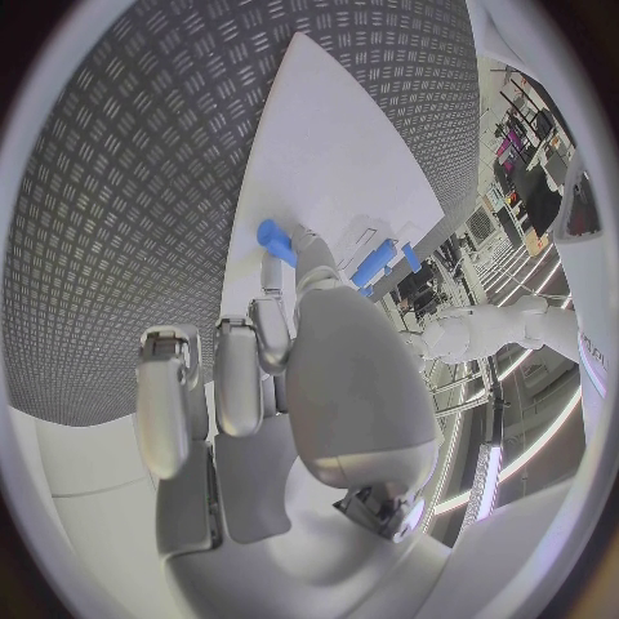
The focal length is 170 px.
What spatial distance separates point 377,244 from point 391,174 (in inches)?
2.65

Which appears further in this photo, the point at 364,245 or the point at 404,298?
the point at 404,298

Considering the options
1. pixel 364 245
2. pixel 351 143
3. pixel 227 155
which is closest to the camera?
pixel 227 155

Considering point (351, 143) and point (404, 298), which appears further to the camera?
point (404, 298)

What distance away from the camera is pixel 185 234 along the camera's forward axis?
8.2 cm

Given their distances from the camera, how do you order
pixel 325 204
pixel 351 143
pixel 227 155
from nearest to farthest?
pixel 227 155, pixel 351 143, pixel 325 204

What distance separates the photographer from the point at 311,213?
0.118 meters

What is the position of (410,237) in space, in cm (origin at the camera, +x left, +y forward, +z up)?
(-19.1, 26.5, 10.1)

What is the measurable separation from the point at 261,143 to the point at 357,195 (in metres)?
0.088

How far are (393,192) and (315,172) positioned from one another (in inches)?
3.87

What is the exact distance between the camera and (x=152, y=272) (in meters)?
0.086

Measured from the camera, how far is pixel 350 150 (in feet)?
0.286

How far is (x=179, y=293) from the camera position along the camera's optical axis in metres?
0.115

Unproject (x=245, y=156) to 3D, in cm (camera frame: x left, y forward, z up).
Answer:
(2.8, 6.9, 5.8)

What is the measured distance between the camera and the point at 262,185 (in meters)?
0.083

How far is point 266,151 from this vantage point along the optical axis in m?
0.069

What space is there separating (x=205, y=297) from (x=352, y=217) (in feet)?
0.465

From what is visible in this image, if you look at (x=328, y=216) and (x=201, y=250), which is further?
(x=328, y=216)

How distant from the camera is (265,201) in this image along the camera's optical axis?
9.2cm

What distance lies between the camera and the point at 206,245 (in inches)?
3.86

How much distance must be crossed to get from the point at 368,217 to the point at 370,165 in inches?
2.17

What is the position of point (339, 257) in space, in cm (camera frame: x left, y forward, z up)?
(-3.9, 17.9, 4.4)

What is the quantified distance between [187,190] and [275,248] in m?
0.060
